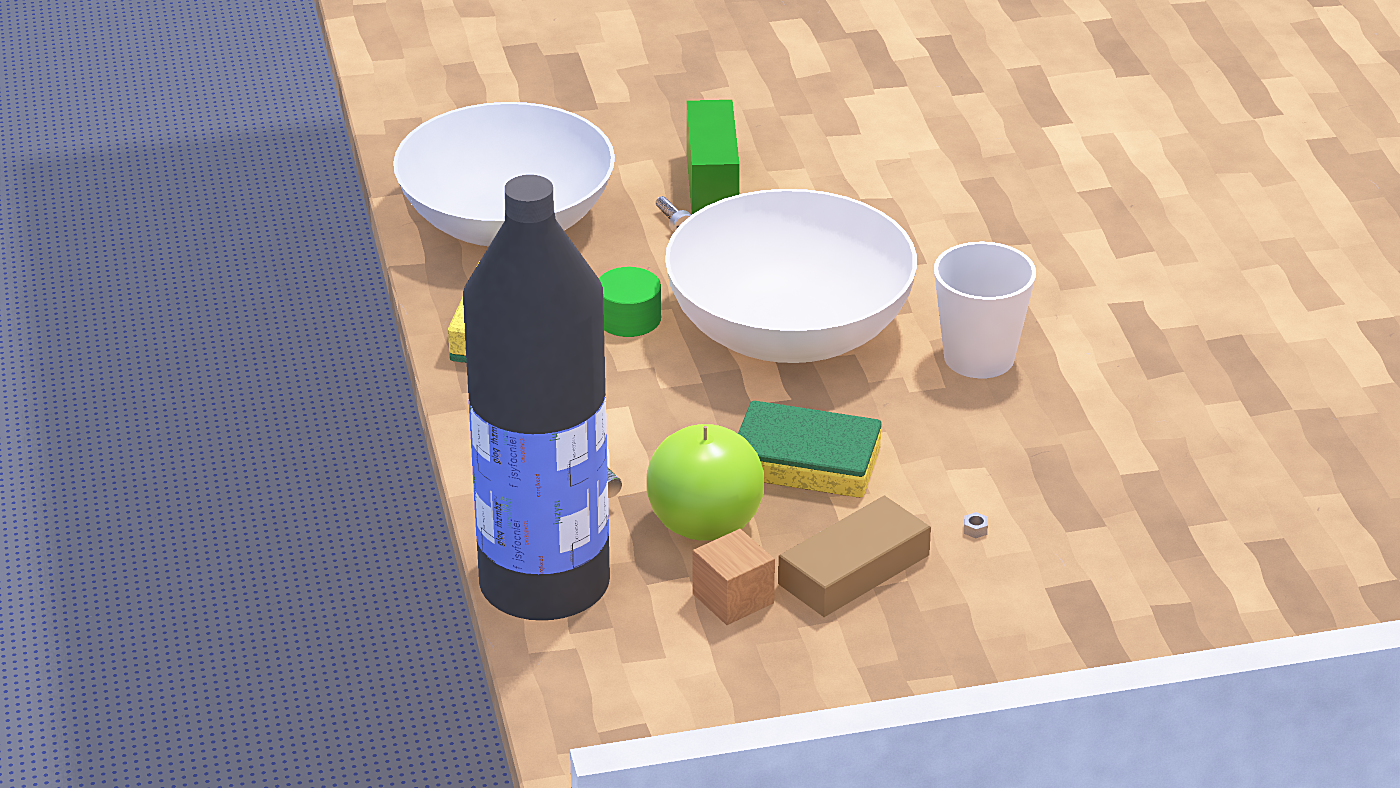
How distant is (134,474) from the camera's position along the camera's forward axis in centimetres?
328.0

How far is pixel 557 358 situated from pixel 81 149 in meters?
2.027

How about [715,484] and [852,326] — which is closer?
[715,484]

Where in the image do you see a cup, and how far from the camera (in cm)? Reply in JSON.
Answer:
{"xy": [982, 305], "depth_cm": 219.5}

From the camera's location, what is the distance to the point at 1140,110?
2.544 meters

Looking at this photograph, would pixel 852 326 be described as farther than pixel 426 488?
No

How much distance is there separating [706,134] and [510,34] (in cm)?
30.1

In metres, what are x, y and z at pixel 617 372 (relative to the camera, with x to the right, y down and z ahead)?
(-0.060, -0.016, 2.253)

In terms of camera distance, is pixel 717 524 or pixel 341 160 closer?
pixel 717 524

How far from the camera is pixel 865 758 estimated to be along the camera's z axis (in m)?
1.572

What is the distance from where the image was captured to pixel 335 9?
2679 millimetres

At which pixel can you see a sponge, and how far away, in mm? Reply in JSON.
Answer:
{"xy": [813, 447], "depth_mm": 2139}

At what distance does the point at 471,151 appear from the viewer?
244.9 cm

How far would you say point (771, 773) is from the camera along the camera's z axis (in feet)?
5.129

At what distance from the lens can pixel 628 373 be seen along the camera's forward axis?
2.252m

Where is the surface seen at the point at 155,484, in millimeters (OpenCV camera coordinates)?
(-578, 96, 3267)

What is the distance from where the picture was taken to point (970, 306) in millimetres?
2199

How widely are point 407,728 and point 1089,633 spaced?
1.098 metres

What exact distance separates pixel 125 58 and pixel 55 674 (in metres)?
1.188
